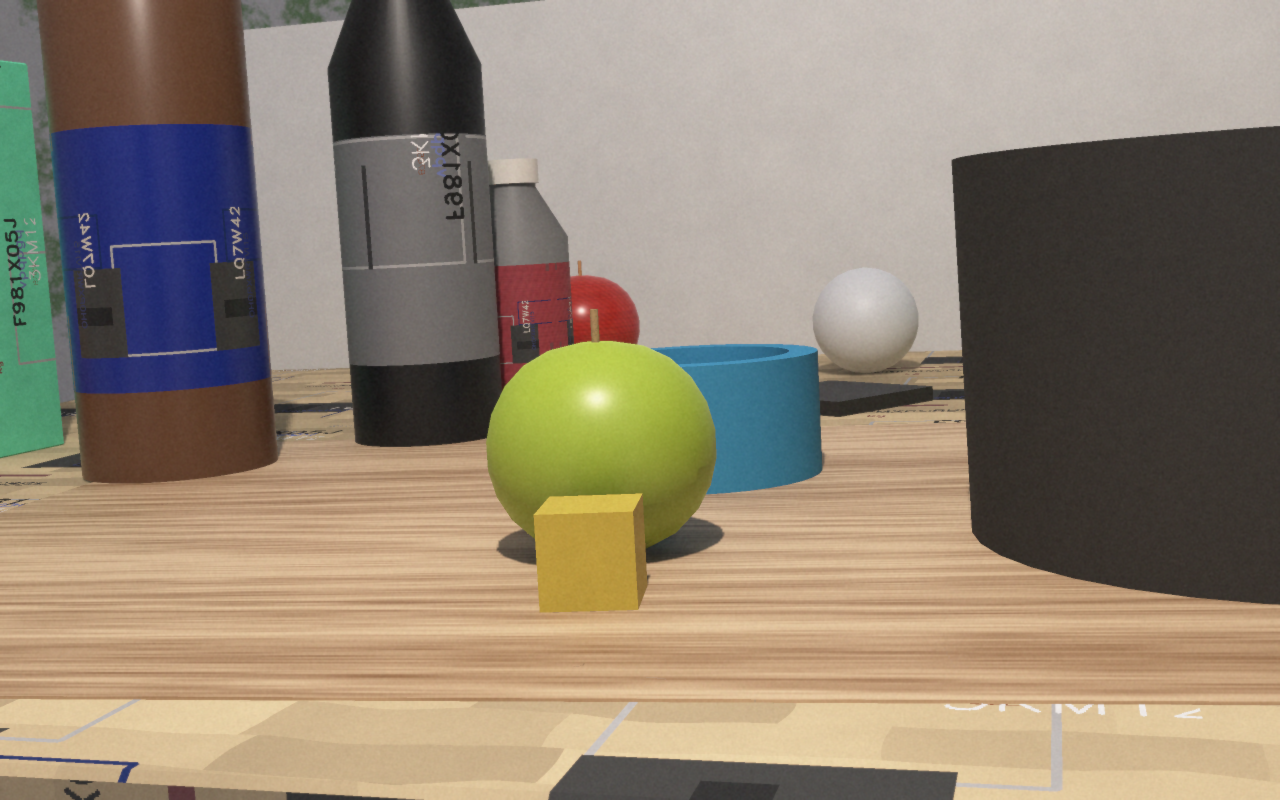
excess range of the ball at (865, 320) relative to the block at (591, 553) = 540 mm
camera-to-point at (740, 381) distance = 552 mm
lens-to-point at (674, 391) distance = 440 mm
the block at (591, 553) / the point at (674, 391) distance = 70 mm
estimated 3D distance, the ball at (865, 320) to the point at (1035, 260) = 534 mm
Distance (the point at (1064, 147), the point at (1263, 621)) = 127 mm
3D distance between the point at (470, 398) and the point at (740, 381) = 218 mm
the point at (1064, 147) depth value = 383 mm
